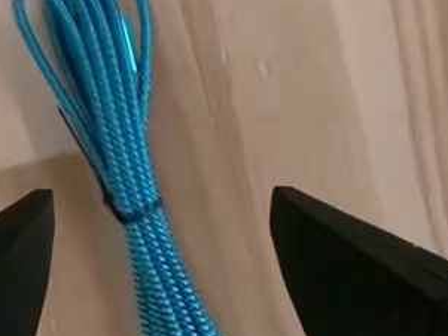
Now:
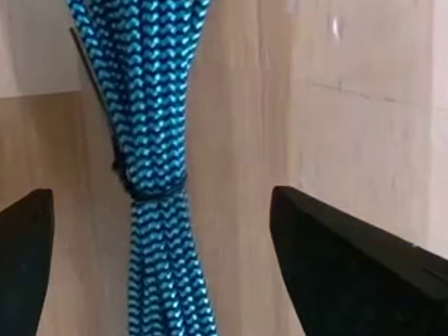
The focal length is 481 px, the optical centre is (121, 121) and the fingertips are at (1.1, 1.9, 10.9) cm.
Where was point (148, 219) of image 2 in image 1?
[134, 236]
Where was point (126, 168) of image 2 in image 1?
[113, 201]
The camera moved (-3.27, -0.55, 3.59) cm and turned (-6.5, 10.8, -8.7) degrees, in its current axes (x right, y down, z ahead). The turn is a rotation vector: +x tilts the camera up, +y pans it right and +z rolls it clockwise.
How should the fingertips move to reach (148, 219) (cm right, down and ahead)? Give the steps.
Same point in image 1: (134, 236)
Lens distortion: small
With the camera's turn undone = (134, 236) rotated by (6.5, -10.8, 8.7) degrees = (30, 175)
Parallax in x = 30 - 148 = -118 px
Pixels from centre = 30 - 121 = -91 px
Depth = (focal length × move right - pixels from centre × move ahead) / parallax = (481 × (-3.27) - (-91) × 3.59) / (-118) = (-1572.87 - (-326.69)) / (-118) = -1246.18 / (-118) = 10.6 cm
Right of the camera = (x - centre x) × depth / focal length = (148 - 121) × 10.6 / 481 = 0.6 cm
Down from the camera = (y - centre y) × depth / focal length = (219 - 121) × 10.6 / 481 = 2.2 cm
From the fingertips = (right, down, depth) - fingertips = (0.6, 2.2, 10.6) - (1.1, 1.9, 10.9) = (-0.5, 0.3, -0.3) cm
Would the fingertips close on that exact spot? yes
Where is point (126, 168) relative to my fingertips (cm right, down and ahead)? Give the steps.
Same point in image 1: (113, 201)
Lens distortion: small
With the camera's turn undone = (113, 201) rotated by (6.5, -10.8, 8.7) degrees = (14, 138)
Parallax in x = 14 - 126 = -112 px
Pixels from centre = 14 - 121 = -107 px
Depth = (focal length × move right - pixels from centre × move ahead) / parallax = (481 × (-3.27) - (-107) × 3.59) / (-112) = (-1572.87 - (-384.13)) / (-112) = -1188.74 / (-112) = 10.6 cm
Right of the camera = (x - centre x) × depth / focal length = (126 - 121) × 10.6 / 481 = 0.1 cm
Down from the camera = (y - centre y) × depth / focal length = (168 - 121) × 10.6 / 481 = 1.0 cm
From the fingertips = (right, down, depth) - fingertips = (0.1, 1.0, 10.6) - (1.1, 1.9, 10.9) = (-1.0, -0.9, -0.3) cm
Would the fingertips close on that exact spot? yes
